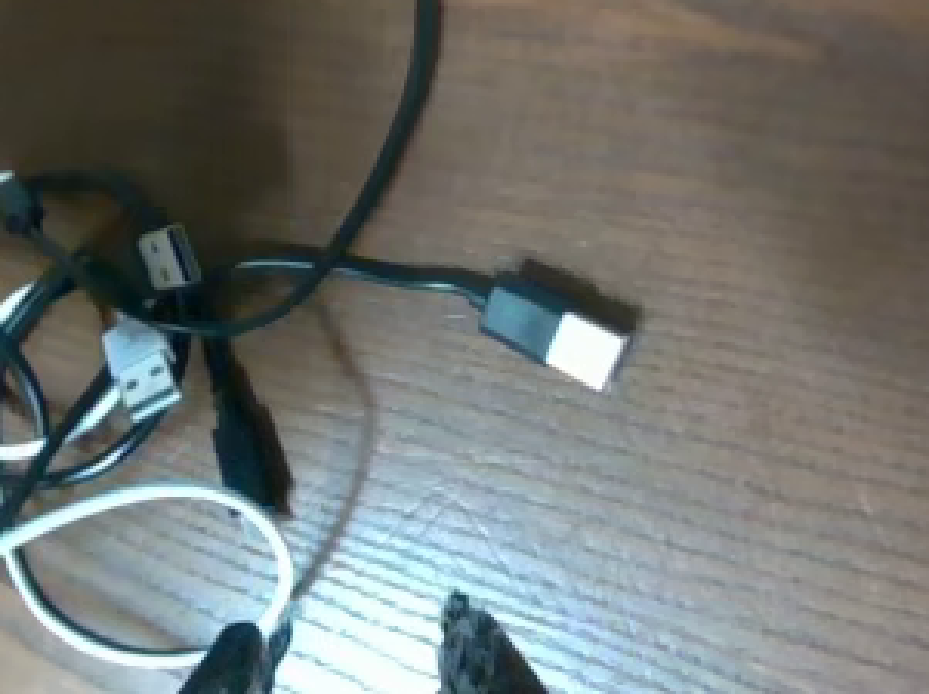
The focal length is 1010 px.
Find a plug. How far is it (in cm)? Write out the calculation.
Pixel: (535, 319)
Opposite edges: (488, 295), (618, 360)
Apparent span = sqrt((618 - 488)^2 + (360 - 295)^2) = 145 px
Actual span ≈ 2.8 cm
Distance = focal length * actual span / apparent span = 1010 * 2.8 / 145 = 19.5 cm
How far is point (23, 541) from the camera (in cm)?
25.6
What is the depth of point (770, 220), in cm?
19.1
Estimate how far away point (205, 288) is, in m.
0.236
